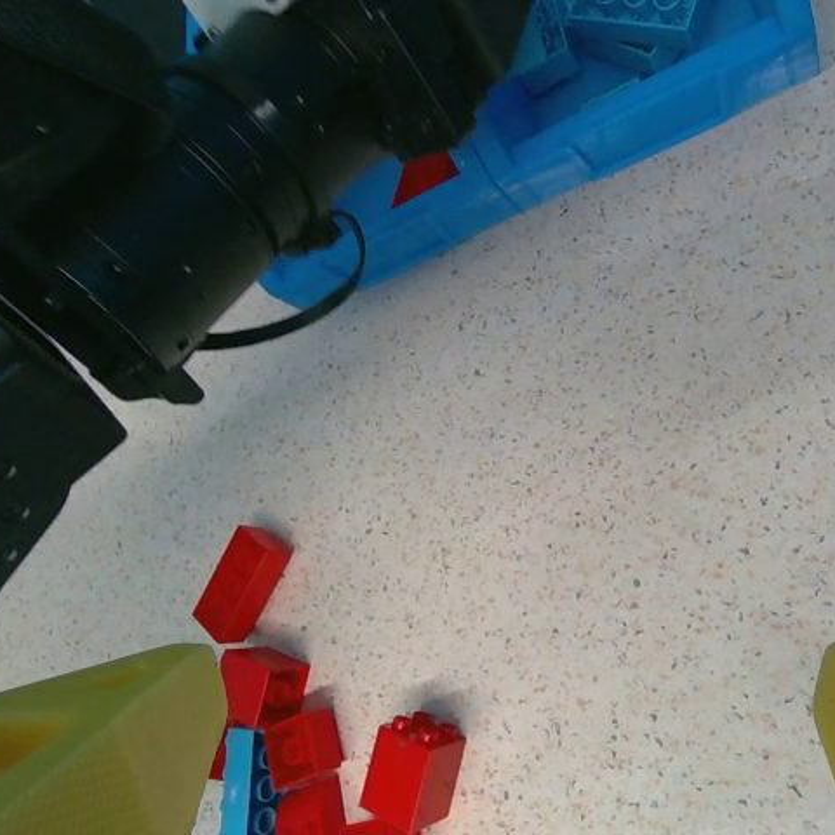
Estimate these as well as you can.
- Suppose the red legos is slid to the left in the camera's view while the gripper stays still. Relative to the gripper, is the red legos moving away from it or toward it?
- away from it
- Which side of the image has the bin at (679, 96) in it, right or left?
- right
